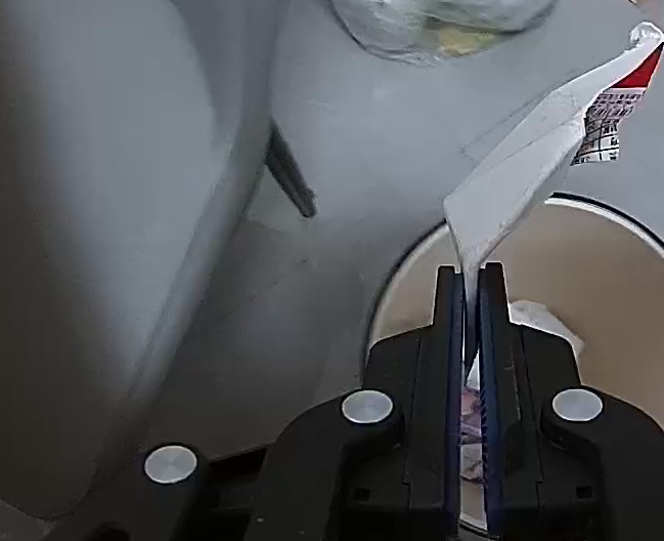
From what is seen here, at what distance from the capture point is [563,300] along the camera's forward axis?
567mm

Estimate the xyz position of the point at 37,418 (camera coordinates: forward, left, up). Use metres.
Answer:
(0.381, 0.198, -0.106)

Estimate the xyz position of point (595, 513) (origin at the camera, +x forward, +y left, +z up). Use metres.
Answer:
(0.067, -0.029, -0.031)

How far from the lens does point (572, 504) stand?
69 mm

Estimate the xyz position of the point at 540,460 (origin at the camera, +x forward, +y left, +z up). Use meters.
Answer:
(0.076, -0.025, -0.025)

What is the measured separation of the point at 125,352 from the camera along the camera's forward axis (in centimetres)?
38.8

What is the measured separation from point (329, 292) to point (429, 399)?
75.1 centimetres

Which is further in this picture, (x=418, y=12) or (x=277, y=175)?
(x=418, y=12)

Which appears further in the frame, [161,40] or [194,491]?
[161,40]

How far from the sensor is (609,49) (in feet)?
2.971

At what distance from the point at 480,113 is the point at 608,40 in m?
0.272

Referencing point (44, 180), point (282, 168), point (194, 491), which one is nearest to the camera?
point (194, 491)

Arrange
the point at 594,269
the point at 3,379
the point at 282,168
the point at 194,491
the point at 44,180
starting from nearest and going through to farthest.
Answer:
the point at 194,491 → the point at 3,379 → the point at 44,180 → the point at 594,269 → the point at 282,168

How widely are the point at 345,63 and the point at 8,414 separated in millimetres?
726

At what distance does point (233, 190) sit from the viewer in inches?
16.81

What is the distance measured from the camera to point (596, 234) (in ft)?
1.415

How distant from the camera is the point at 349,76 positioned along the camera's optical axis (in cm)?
91.8

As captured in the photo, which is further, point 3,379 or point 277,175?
point 277,175

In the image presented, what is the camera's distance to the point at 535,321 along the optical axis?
60.3 centimetres

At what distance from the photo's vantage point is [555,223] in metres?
0.442

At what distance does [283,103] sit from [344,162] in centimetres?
13.2

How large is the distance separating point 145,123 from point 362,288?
1.521 ft

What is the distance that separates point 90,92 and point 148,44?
59mm
